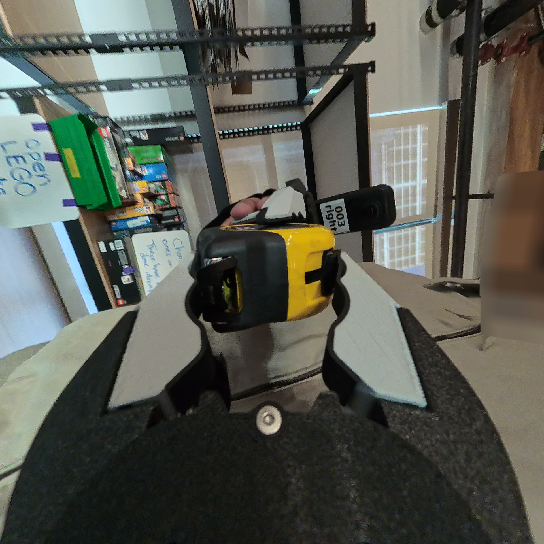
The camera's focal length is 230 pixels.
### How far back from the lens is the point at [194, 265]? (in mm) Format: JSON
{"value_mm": 115}

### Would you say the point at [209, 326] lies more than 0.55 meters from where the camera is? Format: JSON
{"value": false}

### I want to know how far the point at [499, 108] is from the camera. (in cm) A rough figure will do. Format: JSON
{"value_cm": 159}

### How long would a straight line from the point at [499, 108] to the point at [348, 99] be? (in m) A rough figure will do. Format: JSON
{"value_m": 1.46}

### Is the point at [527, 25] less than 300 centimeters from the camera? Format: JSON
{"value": true}

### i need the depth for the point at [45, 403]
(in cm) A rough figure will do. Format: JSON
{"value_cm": 35}

